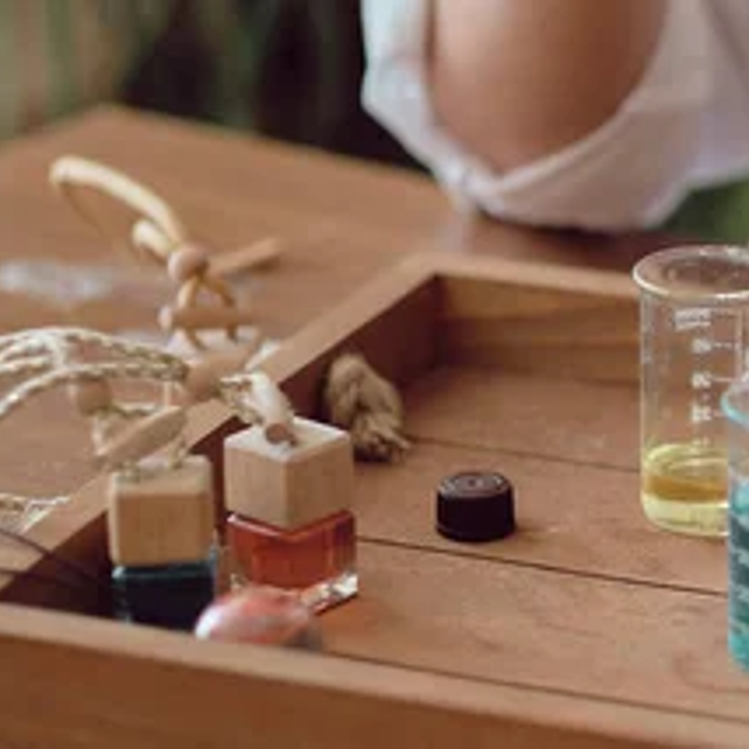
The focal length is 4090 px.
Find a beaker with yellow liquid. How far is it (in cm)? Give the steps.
Position in the image: (698, 372)
Edges: (673, 530), (719, 246)
Size in the image = √((719 − 673)² + (530 − 246)²) = 288 px
Physical size ≈ 7.4 cm
Distance = focal length × physical size / size in the image = 4090 × 7.4 / 288 = 105.1 cm
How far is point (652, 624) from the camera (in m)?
0.981
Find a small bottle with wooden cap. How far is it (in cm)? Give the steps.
Position in the image: (292, 509)
Edges: (274, 411), (309, 607)
Size in the image = √((309 − 274)² + (607 − 411)²) = 199 px
Physical size ≈ 4.8 cm
Distance = focal length × physical size / size in the image = 4090 × 4.8 / 199 = 98.7 cm
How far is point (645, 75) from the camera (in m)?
1.301
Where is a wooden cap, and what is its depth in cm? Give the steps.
Position in the image: (288, 474)
Edges: (229, 481), (355, 467)
Size in the image = √((355 − 229)² + (481 − 467)²) = 127 px
Physical size ≈ 3.0 cm
Distance = focal length × physical size / size in the image = 4090 × 3.0 / 127 = 96.6 cm
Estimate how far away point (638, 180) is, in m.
1.314
